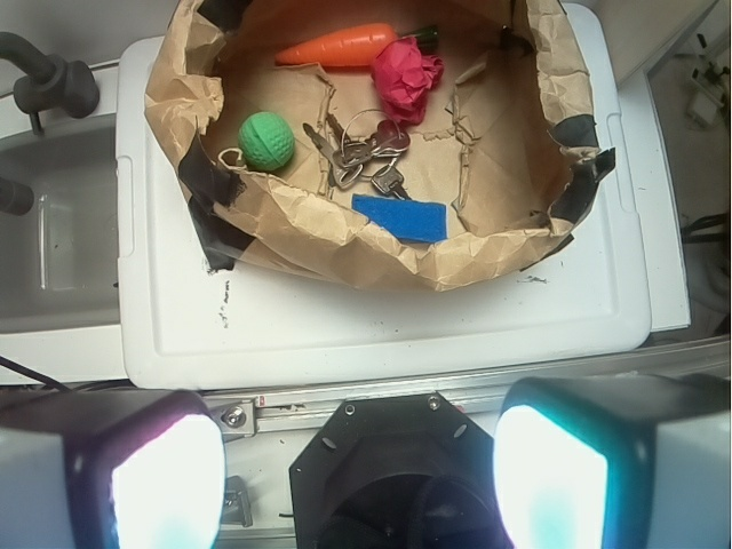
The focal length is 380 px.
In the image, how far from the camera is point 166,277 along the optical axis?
0.291 meters

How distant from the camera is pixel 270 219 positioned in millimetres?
189

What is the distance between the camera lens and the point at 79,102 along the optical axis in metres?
0.320

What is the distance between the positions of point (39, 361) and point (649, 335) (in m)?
0.512

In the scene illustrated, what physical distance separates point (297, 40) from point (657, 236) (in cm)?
32.8

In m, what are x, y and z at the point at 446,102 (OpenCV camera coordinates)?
(0.078, -0.140, 0.293)

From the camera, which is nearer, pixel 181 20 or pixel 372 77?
pixel 181 20

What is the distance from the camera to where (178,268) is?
0.291m

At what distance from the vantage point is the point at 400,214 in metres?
0.270

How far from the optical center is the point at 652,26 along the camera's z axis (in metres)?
0.229

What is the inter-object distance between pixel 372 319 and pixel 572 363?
0.157 metres

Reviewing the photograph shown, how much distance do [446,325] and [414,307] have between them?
1.09 inches

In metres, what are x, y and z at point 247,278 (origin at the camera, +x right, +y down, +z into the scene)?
(-0.077, -0.001, 0.289)

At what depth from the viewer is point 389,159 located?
0.961 feet

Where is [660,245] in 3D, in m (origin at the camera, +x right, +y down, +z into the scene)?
(0.252, -0.028, 0.286)

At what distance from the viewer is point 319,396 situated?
0.923 ft

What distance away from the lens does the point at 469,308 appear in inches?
11.17

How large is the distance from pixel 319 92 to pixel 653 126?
28.2 centimetres

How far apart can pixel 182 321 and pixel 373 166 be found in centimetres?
19.0

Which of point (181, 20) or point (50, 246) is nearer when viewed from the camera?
point (181, 20)

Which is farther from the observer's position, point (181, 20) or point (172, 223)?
point (172, 223)
